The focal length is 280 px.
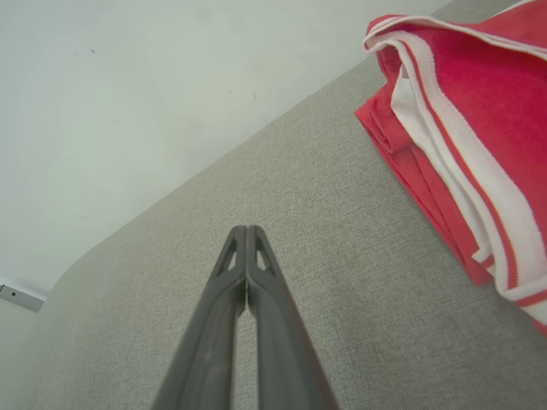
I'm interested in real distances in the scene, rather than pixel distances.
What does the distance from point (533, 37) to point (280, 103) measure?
1.379ft

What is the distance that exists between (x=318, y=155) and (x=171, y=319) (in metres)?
0.206

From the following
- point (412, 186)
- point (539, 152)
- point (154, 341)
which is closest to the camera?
point (539, 152)

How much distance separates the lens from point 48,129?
1.785 ft

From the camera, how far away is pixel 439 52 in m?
0.146

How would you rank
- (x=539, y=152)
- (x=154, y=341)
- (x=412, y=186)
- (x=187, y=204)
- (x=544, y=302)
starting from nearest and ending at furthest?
(x=544, y=302) → (x=539, y=152) → (x=412, y=186) → (x=154, y=341) → (x=187, y=204)

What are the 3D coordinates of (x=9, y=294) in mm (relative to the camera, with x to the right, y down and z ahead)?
(-858, 291, 830)

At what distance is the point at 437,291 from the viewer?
6.02 inches

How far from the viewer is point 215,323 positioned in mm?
64

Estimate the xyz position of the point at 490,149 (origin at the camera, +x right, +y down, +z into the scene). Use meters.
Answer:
(0.102, -0.026, 0.135)

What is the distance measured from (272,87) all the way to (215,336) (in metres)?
0.528

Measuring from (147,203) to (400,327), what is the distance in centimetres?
66.6

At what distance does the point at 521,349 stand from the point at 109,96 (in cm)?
63.5

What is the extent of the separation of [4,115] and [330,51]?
653 millimetres

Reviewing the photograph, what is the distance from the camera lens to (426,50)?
145mm

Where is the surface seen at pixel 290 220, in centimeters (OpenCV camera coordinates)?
(1.4, 1.3, 23.9)

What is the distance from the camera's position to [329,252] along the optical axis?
200 millimetres

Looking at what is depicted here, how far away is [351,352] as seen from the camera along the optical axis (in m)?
0.159

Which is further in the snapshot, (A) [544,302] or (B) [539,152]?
(B) [539,152]

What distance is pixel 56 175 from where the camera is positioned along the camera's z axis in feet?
2.037

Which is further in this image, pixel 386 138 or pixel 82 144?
pixel 82 144

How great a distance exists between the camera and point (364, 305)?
0.169 m

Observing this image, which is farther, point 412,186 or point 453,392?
point 412,186
